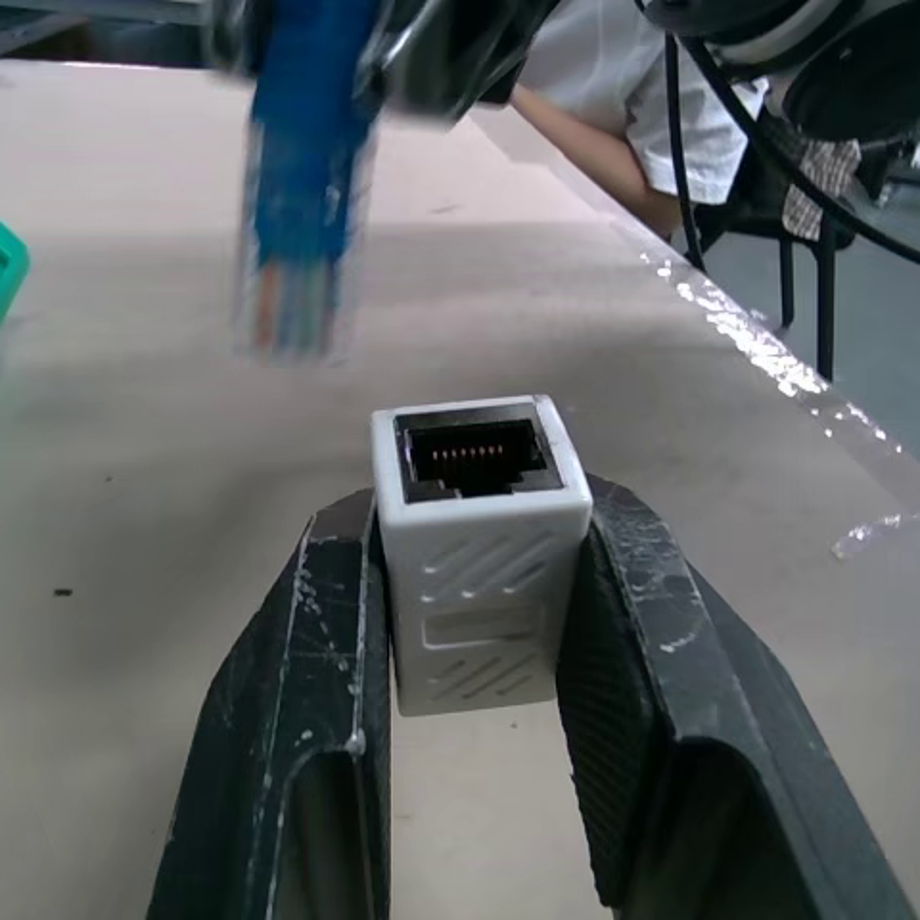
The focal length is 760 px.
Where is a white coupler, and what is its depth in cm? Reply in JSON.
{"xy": [476, 549], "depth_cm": 7.7}
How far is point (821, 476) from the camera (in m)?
0.223
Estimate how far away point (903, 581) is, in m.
0.187
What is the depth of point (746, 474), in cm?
22.0
